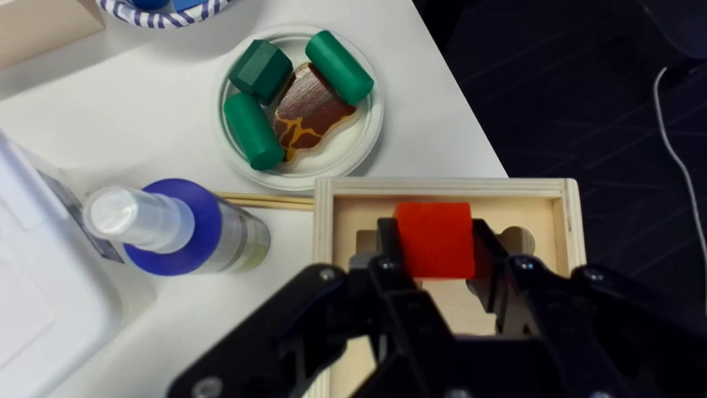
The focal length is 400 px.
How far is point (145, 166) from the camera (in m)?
0.35
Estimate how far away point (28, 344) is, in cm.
21.2
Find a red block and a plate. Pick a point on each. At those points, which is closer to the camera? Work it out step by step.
Red block: pixel (433, 223), depth ≈ 15.8 cm
Plate: pixel (342, 152), depth ≈ 35.4 cm
Depths: 15.8 < 35.4
Answer: red block
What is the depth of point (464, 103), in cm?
37.2
